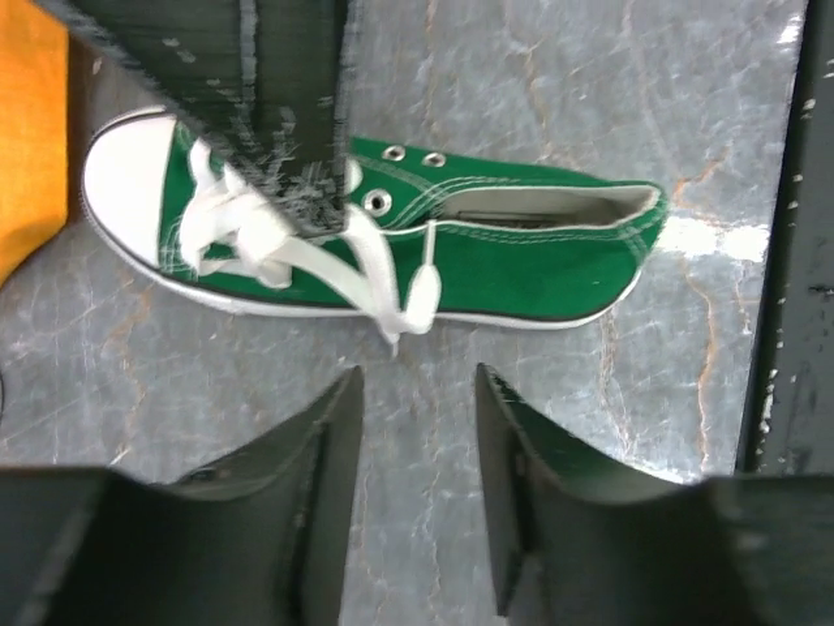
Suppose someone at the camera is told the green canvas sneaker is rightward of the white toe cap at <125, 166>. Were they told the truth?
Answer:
yes
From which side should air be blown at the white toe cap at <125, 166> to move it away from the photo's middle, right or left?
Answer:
right
